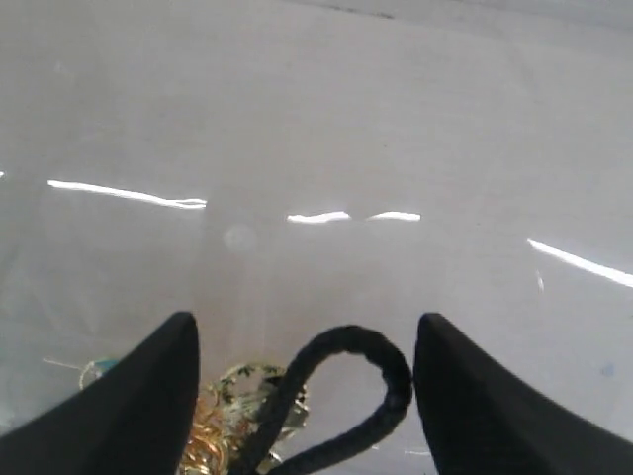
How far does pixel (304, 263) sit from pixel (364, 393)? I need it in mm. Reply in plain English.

~52 mm

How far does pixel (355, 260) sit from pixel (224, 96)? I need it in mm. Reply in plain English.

~70 mm

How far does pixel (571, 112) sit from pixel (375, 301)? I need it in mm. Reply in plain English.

~86 mm

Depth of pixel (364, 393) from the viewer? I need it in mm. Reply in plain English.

173 mm or so.

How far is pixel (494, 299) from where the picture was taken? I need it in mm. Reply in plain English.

About 164 mm.

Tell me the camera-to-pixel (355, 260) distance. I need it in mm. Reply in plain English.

Looks like 165 mm.

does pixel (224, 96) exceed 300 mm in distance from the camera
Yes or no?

no

